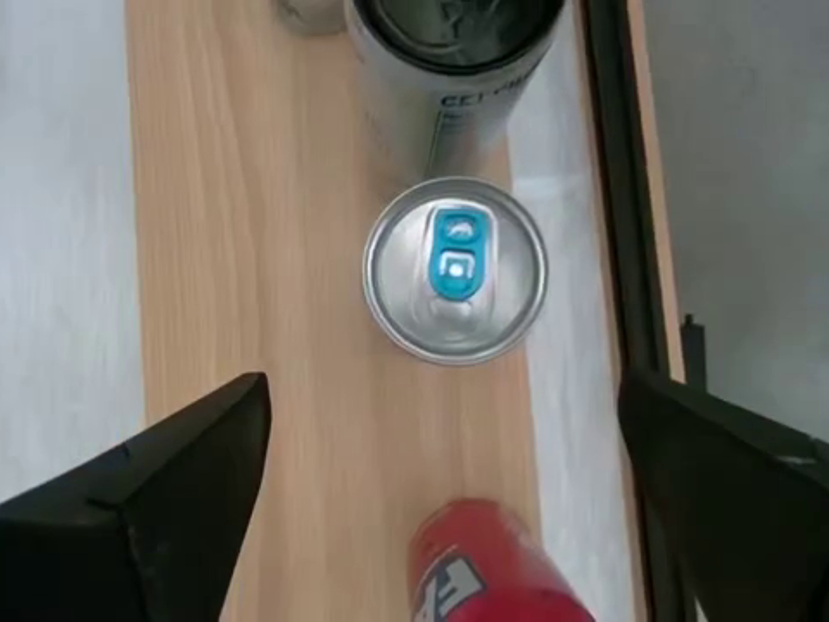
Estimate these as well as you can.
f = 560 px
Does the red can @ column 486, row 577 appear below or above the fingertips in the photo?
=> below
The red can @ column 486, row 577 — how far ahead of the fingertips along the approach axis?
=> around 5.0 centimetres
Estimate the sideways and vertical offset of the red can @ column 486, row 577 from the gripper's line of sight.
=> right 2.1 centimetres; down 9.6 centimetres
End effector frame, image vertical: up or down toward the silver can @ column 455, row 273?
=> up
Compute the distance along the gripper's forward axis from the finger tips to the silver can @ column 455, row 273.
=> around 5.3 centimetres
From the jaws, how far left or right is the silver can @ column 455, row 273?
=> right 0.7 centimetres
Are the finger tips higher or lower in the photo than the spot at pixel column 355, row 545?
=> higher
